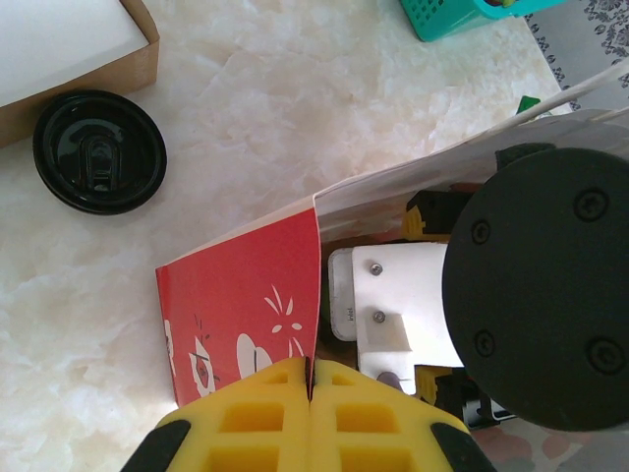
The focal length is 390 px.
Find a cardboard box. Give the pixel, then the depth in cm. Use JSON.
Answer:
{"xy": [133, 74], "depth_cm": 30.8}

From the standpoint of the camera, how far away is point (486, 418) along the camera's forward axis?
19.3 cm

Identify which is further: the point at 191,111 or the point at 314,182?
the point at 314,182

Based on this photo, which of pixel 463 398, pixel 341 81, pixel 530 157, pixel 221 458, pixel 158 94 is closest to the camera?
pixel 221 458

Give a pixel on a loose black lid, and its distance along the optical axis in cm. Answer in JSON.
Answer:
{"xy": [98, 150], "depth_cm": 29.4}

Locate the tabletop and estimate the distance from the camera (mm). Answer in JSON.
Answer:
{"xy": [274, 108], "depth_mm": 390}

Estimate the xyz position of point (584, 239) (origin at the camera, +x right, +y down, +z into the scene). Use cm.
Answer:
(5.2, 0.0, 7.2)

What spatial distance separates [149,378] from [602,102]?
30.71 inches

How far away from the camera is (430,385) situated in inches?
8.62

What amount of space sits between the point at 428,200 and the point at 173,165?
22.7cm

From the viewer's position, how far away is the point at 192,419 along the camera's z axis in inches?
2.56

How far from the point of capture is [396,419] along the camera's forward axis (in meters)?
0.07

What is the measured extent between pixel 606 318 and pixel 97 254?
0.32m

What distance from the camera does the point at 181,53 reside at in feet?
1.18

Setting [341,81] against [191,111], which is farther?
[341,81]

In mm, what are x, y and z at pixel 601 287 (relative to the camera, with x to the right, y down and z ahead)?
(53, 9, 69)

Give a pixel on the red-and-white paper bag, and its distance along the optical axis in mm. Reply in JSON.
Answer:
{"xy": [241, 315], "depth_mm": 132}

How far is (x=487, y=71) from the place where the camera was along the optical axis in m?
0.54

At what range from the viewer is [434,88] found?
0.49m

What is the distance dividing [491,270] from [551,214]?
0.065 feet

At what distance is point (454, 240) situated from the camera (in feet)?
0.35
